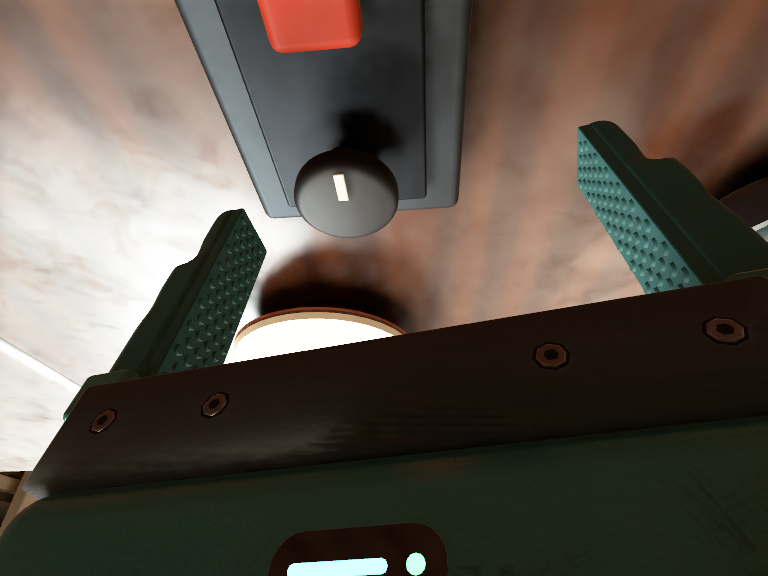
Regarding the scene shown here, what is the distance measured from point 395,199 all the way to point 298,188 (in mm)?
38

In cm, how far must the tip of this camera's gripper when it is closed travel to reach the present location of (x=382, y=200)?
2.4

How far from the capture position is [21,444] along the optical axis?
0.653 m

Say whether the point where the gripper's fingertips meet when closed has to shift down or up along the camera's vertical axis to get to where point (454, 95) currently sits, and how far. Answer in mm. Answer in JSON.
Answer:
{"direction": "up", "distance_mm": 44}

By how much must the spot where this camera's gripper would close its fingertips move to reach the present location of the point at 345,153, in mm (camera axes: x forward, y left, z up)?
(12, 21, 18)

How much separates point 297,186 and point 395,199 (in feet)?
0.125

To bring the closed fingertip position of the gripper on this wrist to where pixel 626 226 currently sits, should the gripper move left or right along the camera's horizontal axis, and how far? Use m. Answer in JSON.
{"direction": "right", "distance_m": 0.052}

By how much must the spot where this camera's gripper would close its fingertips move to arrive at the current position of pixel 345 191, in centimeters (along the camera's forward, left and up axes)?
(1.6, 2.1, 0.5)

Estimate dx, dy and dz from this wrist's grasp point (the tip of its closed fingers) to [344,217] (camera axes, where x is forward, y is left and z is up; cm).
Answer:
(3.0, 2.3, -0.3)

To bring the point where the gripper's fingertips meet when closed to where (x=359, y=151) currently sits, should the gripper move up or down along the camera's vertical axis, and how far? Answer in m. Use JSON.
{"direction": "up", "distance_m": 0.019}

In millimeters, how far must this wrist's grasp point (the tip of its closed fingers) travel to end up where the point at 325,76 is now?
54

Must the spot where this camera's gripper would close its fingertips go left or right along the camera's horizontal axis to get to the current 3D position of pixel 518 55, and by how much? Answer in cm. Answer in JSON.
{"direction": "right", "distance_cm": 5.1}

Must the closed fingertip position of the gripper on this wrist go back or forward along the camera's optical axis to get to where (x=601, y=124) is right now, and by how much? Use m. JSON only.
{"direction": "back", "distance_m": 0.022}

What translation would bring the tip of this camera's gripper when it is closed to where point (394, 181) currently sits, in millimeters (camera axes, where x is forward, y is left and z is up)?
(21, 3, 10)

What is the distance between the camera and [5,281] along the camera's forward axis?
1.053ft

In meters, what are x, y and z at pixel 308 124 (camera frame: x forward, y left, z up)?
(0.175, 0.030, 0.065)

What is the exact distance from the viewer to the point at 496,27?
179mm

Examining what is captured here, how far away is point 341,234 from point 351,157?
38 millimetres

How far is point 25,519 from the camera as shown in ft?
0.200

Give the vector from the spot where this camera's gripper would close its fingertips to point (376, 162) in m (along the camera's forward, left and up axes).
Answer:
(0.015, 0.010, 0.016)
